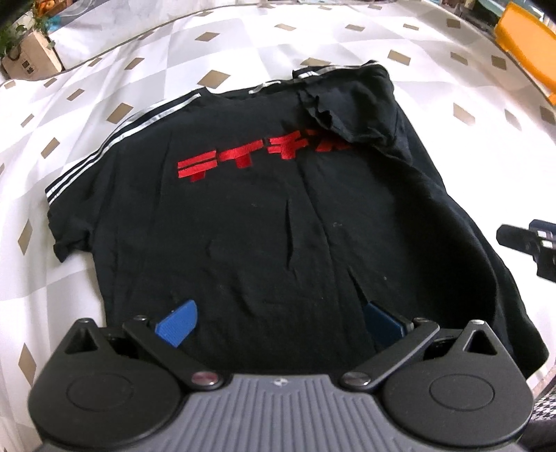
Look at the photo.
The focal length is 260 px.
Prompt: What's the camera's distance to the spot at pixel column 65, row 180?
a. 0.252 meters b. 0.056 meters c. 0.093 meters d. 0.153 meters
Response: a

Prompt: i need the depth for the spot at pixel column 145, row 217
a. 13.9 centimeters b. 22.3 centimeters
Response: b

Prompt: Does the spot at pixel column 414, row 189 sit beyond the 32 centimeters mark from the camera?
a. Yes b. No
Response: b

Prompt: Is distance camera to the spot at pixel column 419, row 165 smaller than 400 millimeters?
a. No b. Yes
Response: b

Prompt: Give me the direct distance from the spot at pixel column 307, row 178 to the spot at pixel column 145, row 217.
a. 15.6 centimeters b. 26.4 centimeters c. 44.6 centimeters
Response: a

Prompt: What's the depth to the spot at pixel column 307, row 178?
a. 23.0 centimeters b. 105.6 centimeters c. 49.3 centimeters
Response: a

